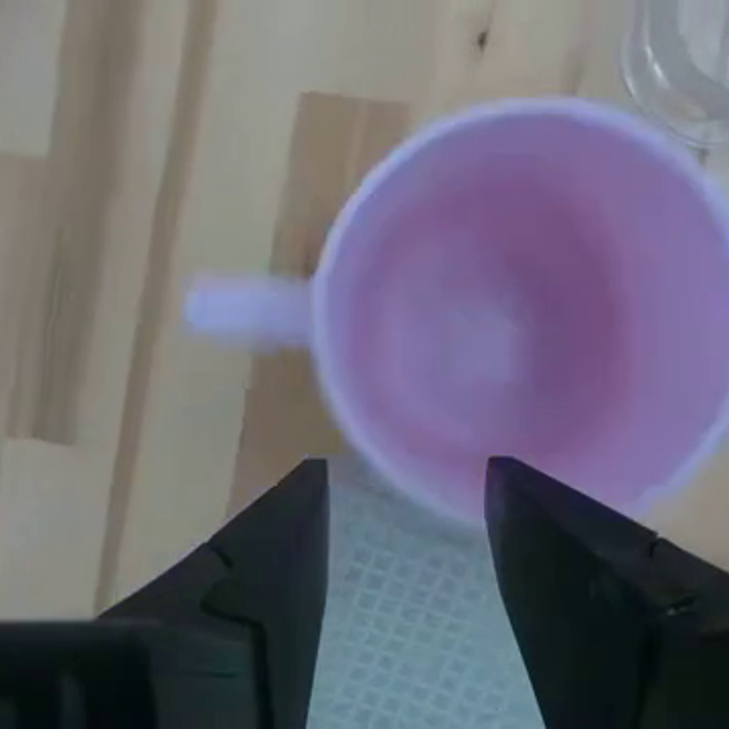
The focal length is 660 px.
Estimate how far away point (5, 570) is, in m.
0.241
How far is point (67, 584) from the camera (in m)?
0.239
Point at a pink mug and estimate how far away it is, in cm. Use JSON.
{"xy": [519, 314], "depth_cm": 19.8}
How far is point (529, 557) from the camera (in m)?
0.086
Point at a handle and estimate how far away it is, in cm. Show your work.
Pixel: (250, 310)
Edge pixels: (249, 276), (249, 345)
Size in pixels = 345 - 276 = 69 px
Real size ≈ 2.3 cm
Distance = focal length · real size / size in pixels = 660 · 2.3 / 69 = 22.0 cm
